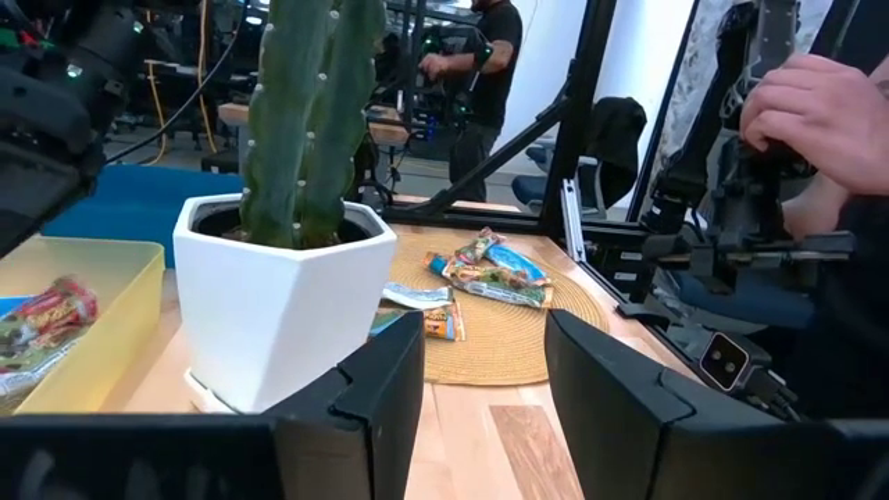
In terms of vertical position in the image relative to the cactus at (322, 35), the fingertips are further down.
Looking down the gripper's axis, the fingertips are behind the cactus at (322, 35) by 17.2 centimetres.
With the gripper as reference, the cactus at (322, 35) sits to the left.
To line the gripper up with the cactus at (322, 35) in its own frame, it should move 7.9 centimetres left and 8.4 centimetres up.
